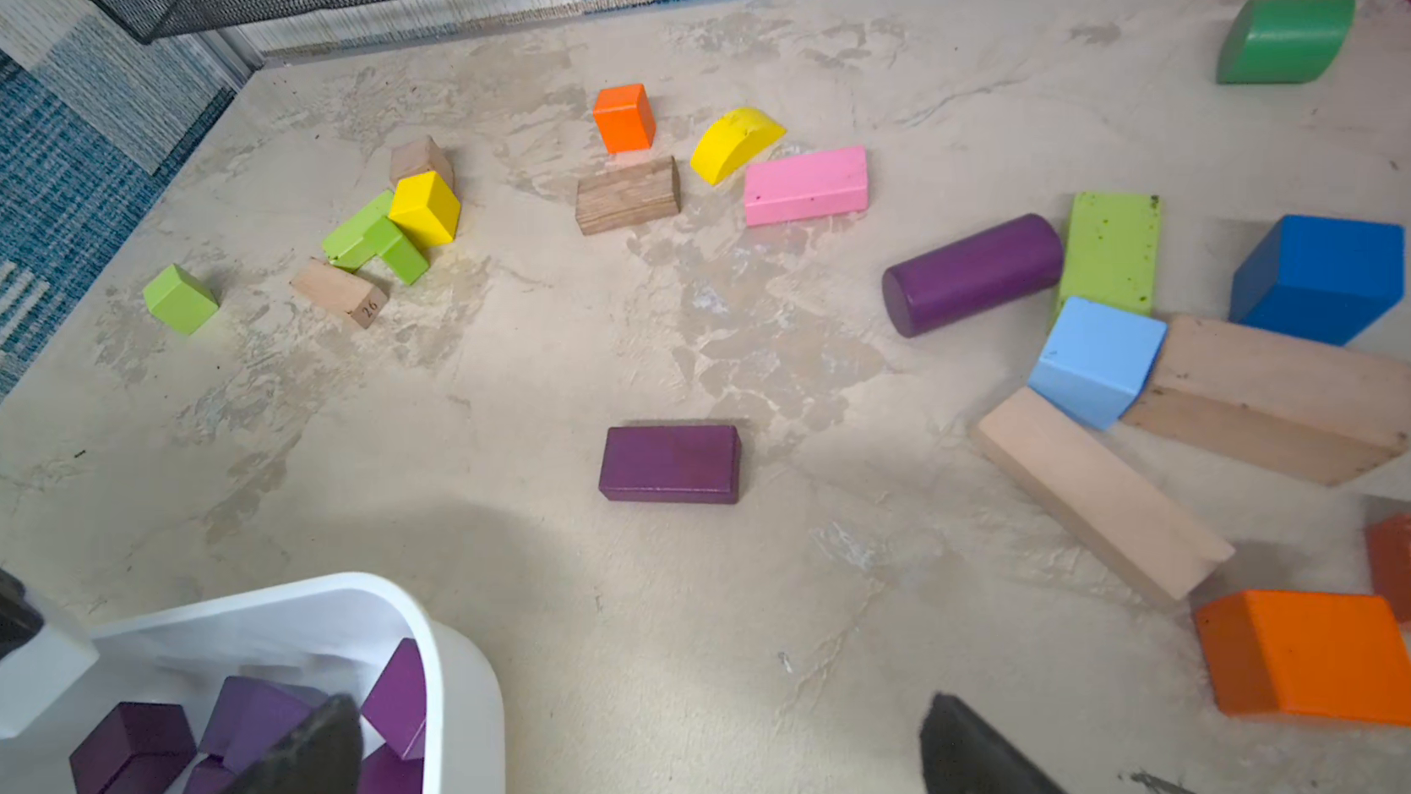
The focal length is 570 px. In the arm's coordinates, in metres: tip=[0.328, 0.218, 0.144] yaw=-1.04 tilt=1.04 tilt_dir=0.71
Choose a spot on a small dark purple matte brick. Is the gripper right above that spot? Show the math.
Small dark purple matte brick: pixel (137, 751)
Spot straight below the gripper: (755, 767)
Error right in the picture ≈ -0.258 m
Error up in the picture ≈ 0.004 m
Picture right, in the arm's axes = (cos(yaw), sin(yaw)) = (cos(-1.04), sin(-1.04)) = (0.506, -0.862)
Picture up, in the arm's axes = (-sin(yaw), cos(yaw)) = (0.862, 0.506)
Move = error right × picture right + error up × picture up = -0.258 × (0.506, -0.862) + 0.004 × (0.862, 0.506) = (-0.127, 0.224) m
Goal = tip + move = (0.328, 0.218) + (-0.127, 0.224) = (0.201, 0.442) m
Distance to move = √((-0.127)² + 0.224²) = 0.257 m
Lined up (within 0.02 m)? 0.257 ≥ 0.02, so no
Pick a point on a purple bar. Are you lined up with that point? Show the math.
Purple bar: pixel (661, 462)
Spot straight below the gripper: (755, 767)
Error right in the picture ≈ -0.027 m
Error up in the picture ≈ 0.105 m
Picture right, in the arm's axes = (cos(yaw), sin(yaw)) = (cos(-1.04), sin(-1.04)) = (0.506, -0.862)
Picture up, in the arm's axes = (-sin(yaw), cos(yaw)) = (0.862, 0.506)
Move = error right × picture right + error up × picture up = -0.027 × (0.506, -0.862) + 0.105 × (0.862, 0.506) = (0.077, 0.076) m
Goal = tip + move = (0.328, 0.218) + (0.077, 0.076) = (0.405, 0.294) m
Distance to move = √(0.077² + 0.076²) = 0.108 m
Lined up (within 0.02 m)? 0.108 ≥ 0.02, so no
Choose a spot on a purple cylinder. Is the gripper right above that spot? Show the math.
Purple cylinder: pixel (982, 272)
Spot straight below the gripper: (755, 767)
Error right in the picture ≈ 0.111 m
Error up in the picture ≈ 0.157 m
Picture right, in the arm's axes = (cos(yaw), sin(yaw)) = (cos(-1.04), sin(-1.04)) = (0.506, -0.862)
Picture up, in the arm's axes = (-sin(yaw), cos(yaw)) = (0.862, 0.506)
Move = error right × picture right + error up × picture up = 0.111 × (0.506, -0.862) + 0.157 × (0.862, 0.506) = (0.192, -0.016) m
Goal = tip + move = (0.328, 0.218) + (0.192, -0.016) = (0.520, 0.202) m
Distance to move = √(0.192² + (-0.016)²) = 0.193 m
Lined up (within 0.02 m)? 0.193 ≥ 0.02, so no
